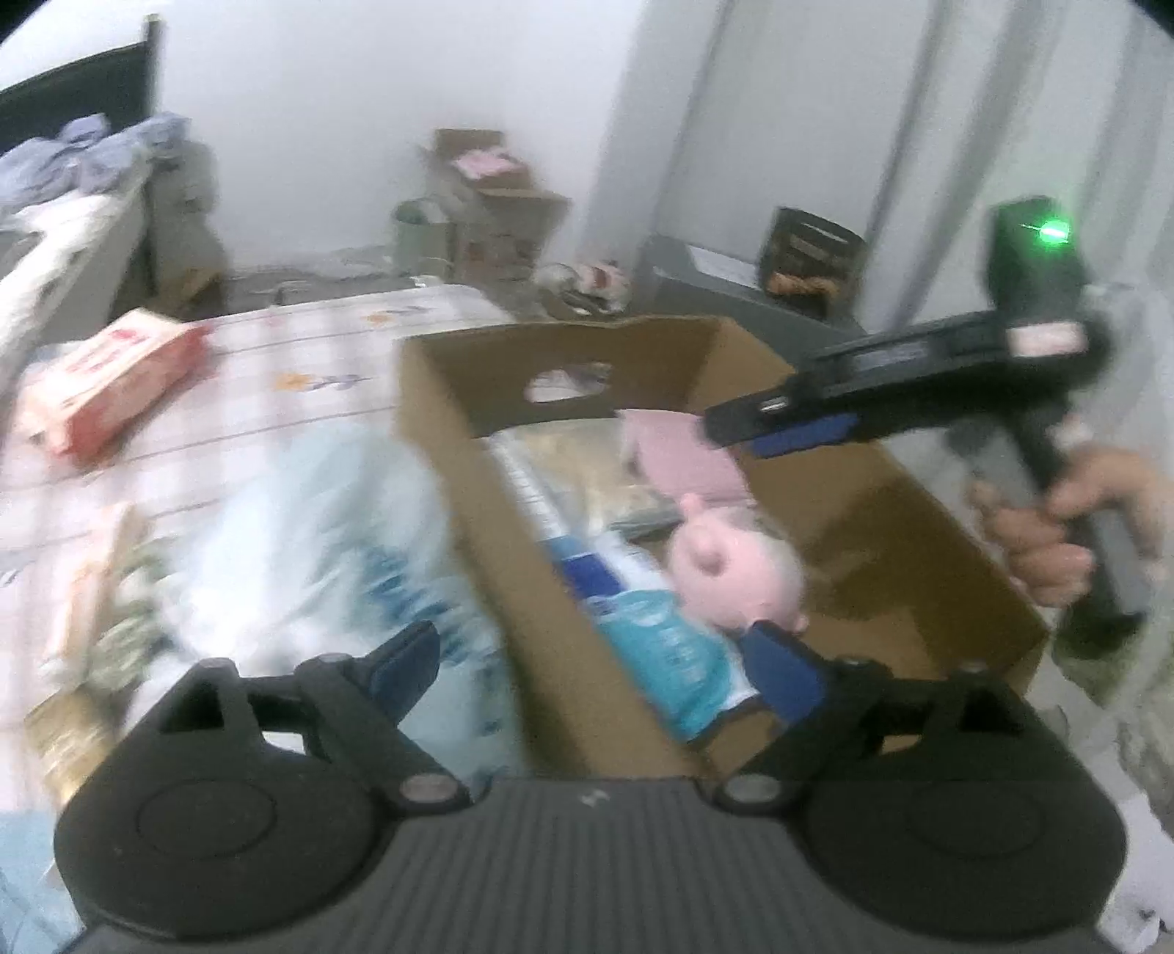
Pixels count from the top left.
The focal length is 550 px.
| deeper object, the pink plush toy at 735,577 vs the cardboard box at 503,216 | cardboard box |
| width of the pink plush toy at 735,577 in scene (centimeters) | 8.7 |
